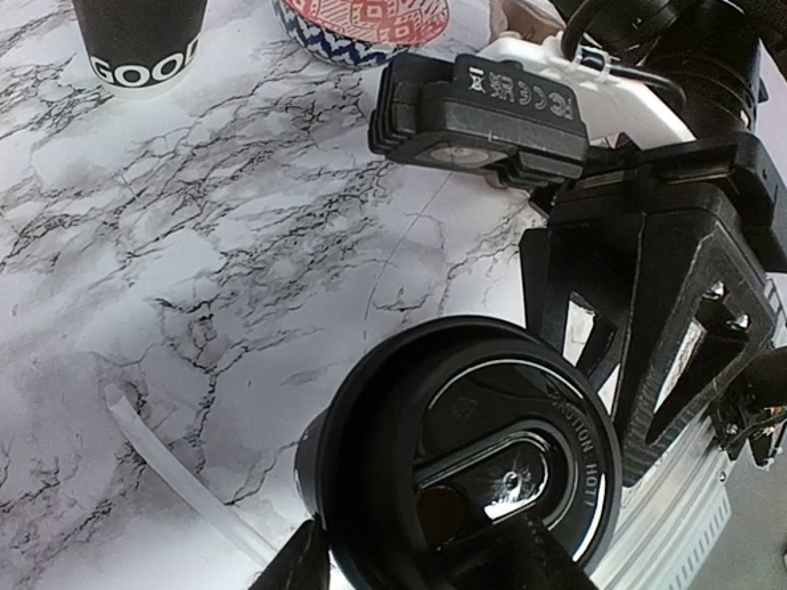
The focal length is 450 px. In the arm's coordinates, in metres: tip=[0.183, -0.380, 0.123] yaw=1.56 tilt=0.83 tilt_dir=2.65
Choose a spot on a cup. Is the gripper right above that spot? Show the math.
Cup: at (138, 25)
Where the gripper would land: (422, 541)
Gap right in the picture ≈ -0.113 m
Gap up in the picture ≈ 0.194 m
Picture right, in the arm's axes = (cos(yaw), sin(yaw)) = (cos(1.56), sin(1.56)) = (0.011, 1.000)
Picture up, in the arm's axes = (-sin(yaw), cos(yaw)) = (-1.000, 0.011)
Move = gap right × picture right + gap up × picture up = -0.113 × (0.011, 1.000) + 0.194 × (-1.000, 0.011) = (-0.195, -0.111) m
Target = tip + move = (0.183, -0.380) + (-0.195, -0.111) = (-0.012, -0.491) m
Length of the move = √((-0.195)² + (-0.111)²) = 0.224 m
Lined up (within 0.02 m)? 0.224 ≥ 0.02, so no
